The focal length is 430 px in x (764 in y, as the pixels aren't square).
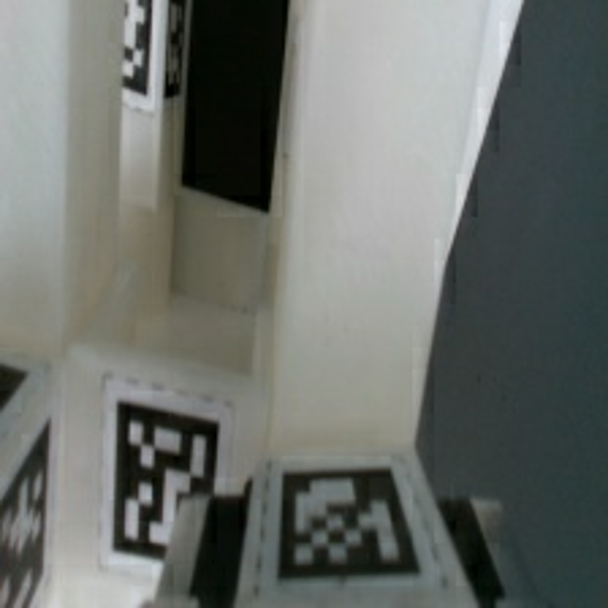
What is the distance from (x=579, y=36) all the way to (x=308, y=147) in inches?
6.24

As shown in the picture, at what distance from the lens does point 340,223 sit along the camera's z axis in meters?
0.078

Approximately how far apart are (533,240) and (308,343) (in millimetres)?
150

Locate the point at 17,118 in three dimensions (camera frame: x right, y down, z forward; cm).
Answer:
(-4.9, -1.7, 7.2)

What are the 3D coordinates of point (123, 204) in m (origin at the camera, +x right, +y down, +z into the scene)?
(-0.060, -0.017, 0.141)

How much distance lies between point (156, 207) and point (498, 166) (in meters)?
0.139

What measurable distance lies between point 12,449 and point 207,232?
0.112 metres

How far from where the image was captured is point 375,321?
0.081 metres

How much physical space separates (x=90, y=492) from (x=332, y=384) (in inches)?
1.89

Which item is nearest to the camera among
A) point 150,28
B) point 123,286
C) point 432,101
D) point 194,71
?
point 432,101

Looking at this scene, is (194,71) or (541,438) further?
(541,438)

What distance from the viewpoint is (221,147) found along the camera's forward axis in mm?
172

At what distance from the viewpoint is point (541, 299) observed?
0.196 metres

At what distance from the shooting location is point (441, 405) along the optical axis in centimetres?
20.2

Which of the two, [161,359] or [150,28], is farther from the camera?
[150,28]

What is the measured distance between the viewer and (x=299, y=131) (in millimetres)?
75

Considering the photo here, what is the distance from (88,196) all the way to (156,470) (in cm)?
3.4

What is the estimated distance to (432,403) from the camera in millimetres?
201

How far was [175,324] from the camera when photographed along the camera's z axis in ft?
0.531

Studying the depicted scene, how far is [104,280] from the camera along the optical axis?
3.84 inches

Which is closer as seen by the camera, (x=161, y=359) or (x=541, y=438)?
(x=161, y=359)

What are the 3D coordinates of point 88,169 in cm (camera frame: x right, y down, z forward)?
(-4.3, -1.4, 8.5)

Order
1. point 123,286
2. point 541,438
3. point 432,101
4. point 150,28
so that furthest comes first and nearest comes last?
point 541,438 → point 150,28 → point 123,286 → point 432,101
